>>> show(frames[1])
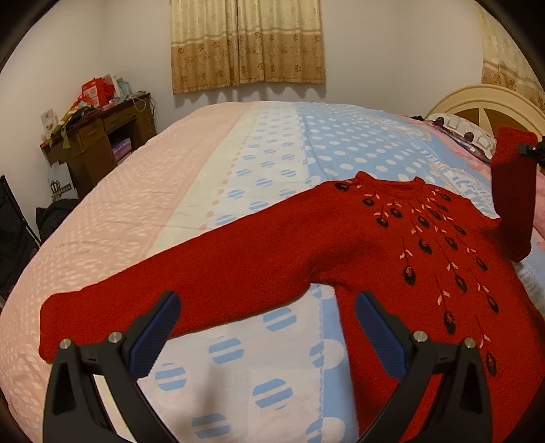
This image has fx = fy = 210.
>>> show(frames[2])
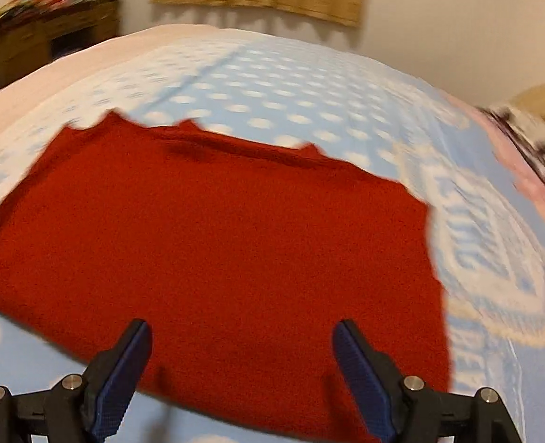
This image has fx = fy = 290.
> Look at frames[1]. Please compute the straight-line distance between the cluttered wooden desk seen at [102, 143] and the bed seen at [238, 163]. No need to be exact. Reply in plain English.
Around 150 centimetres.
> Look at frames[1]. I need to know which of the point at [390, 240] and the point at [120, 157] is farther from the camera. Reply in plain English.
Probably the point at [120, 157].
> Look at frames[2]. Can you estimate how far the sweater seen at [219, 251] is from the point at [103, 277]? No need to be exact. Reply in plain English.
Just about 8 centimetres.
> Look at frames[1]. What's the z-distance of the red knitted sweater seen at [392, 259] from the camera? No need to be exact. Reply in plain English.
That's 21 centimetres.
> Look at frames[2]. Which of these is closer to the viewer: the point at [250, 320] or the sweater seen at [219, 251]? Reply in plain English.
The nearer one is the point at [250, 320].
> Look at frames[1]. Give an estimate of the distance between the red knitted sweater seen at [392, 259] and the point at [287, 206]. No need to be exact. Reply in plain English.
That's roughly 16 centimetres.
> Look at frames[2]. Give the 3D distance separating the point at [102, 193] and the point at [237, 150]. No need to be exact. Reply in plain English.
I'd say 14 centimetres.
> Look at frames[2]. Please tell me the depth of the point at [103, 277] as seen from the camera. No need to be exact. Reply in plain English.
Looks like 16 centimetres.
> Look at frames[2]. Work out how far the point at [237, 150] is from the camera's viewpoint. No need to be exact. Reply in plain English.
Approximately 29 centimetres.
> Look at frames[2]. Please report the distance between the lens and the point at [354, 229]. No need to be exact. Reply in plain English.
Looks like 23 centimetres.
